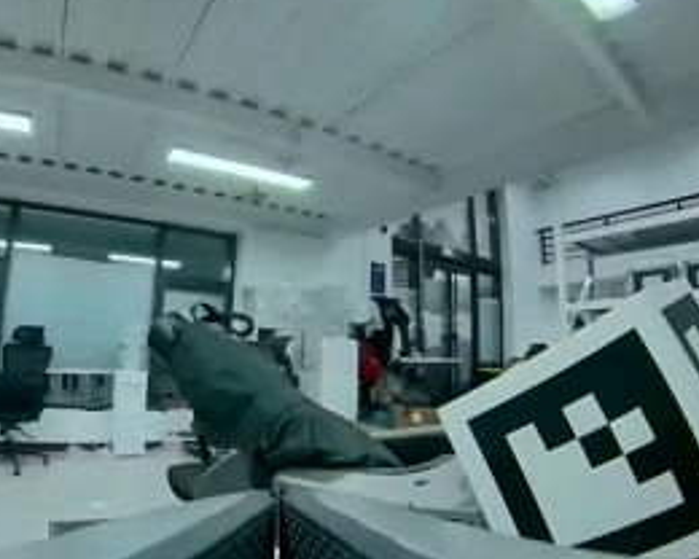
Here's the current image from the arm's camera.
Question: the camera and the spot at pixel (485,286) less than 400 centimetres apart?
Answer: no

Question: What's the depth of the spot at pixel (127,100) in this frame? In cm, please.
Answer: 229.2 centimetres

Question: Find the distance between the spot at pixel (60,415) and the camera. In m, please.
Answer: 3.300 metres

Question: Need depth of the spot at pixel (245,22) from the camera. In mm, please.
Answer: 2036 millimetres

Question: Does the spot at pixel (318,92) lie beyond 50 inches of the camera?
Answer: yes

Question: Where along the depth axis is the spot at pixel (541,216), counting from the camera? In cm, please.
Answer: 711.9 centimetres

